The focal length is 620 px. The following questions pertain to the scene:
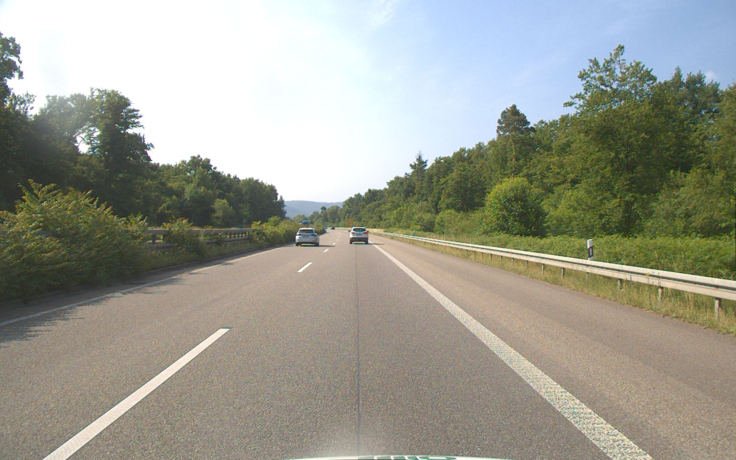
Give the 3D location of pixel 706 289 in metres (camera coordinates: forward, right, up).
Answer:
(10.91, 5.85, -1.06)

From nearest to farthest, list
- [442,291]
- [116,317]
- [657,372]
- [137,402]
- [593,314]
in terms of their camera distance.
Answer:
1. [137,402]
2. [657,372]
3. [116,317]
4. [593,314]
5. [442,291]

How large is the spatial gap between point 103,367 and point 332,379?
2.62 meters

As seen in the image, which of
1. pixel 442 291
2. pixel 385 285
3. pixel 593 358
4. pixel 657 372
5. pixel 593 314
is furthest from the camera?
pixel 385 285

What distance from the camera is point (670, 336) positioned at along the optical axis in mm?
9145

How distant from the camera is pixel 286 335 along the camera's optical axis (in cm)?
890

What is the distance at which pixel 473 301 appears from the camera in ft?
44.3

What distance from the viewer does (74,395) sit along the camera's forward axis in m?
5.71

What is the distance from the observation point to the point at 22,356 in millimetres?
7333

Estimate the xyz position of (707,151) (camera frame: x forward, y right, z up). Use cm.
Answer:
(4739, 2549, 544)

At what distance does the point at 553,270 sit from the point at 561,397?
537 inches

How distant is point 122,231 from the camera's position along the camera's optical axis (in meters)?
18.9

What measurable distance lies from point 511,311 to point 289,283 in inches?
297

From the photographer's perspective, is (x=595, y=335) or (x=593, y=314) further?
(x=593, y=314)

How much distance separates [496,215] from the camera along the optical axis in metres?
39.2

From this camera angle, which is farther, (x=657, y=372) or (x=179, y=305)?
(x=179, y=305)

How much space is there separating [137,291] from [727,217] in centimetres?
3467

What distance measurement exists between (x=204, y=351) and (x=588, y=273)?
37.1 ft

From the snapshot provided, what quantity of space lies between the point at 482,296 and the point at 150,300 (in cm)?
732

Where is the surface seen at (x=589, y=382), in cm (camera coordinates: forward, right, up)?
(637, 222, -154)

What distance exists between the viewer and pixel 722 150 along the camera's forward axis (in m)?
46.3

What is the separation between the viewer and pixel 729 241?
48.6ft

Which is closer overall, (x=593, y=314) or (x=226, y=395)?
(x=226, y=395)
